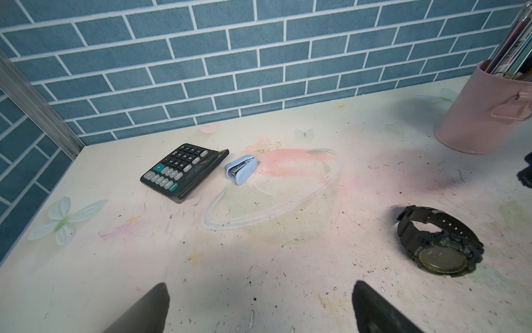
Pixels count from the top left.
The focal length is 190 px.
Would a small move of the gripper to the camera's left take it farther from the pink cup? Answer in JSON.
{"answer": "yes"}
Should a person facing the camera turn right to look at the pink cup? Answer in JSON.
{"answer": "no"}
